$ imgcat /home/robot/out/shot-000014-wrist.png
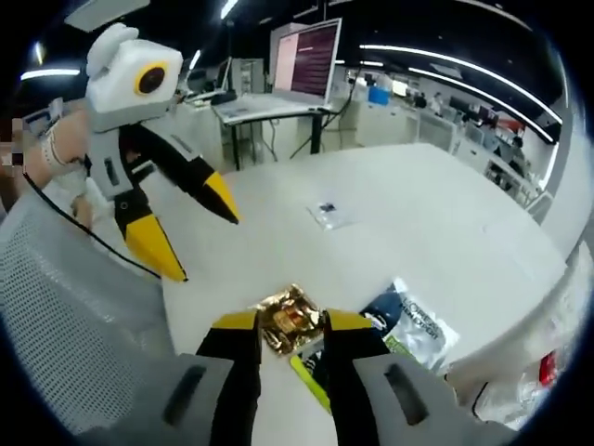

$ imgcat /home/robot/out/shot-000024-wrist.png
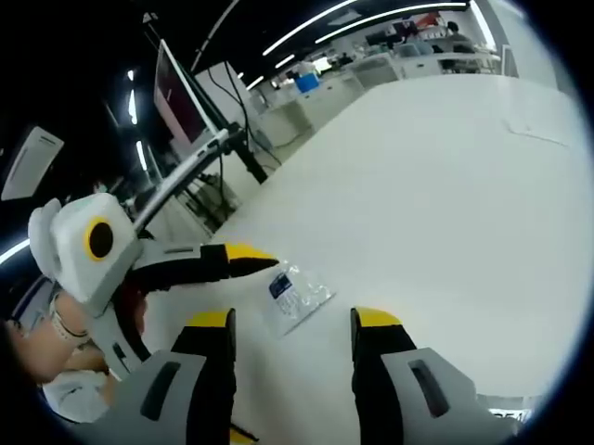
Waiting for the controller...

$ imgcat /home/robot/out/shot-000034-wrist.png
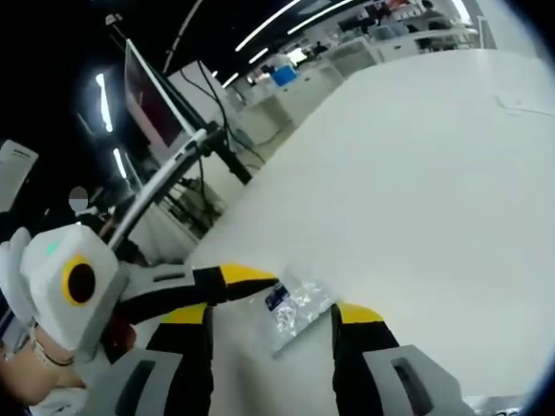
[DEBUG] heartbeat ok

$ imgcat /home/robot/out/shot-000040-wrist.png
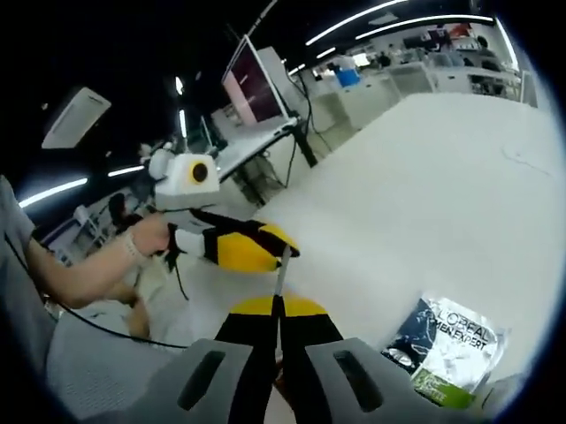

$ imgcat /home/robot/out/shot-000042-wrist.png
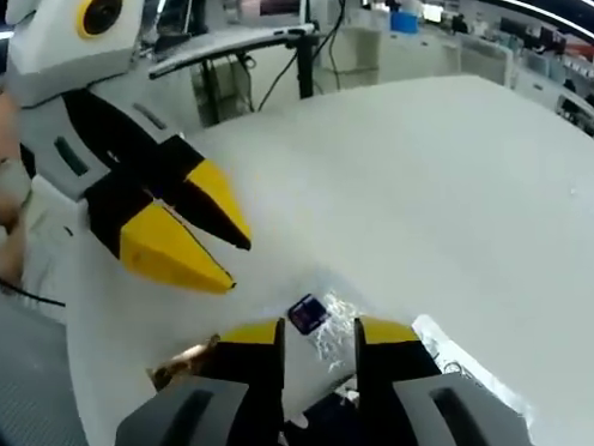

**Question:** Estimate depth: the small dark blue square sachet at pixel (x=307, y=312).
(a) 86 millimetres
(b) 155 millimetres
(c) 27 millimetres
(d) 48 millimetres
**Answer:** b

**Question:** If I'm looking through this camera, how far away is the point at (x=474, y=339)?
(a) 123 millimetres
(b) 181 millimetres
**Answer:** a

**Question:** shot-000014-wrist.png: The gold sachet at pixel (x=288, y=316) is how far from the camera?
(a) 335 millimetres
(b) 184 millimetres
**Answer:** b

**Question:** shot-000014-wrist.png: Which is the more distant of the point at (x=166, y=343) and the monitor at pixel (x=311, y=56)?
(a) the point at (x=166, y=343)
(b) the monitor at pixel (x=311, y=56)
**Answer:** b

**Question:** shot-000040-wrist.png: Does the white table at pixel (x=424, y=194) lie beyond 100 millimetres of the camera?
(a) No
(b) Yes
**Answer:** b

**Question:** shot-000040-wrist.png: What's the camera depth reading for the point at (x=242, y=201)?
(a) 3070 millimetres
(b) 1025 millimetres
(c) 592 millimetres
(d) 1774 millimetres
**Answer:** d

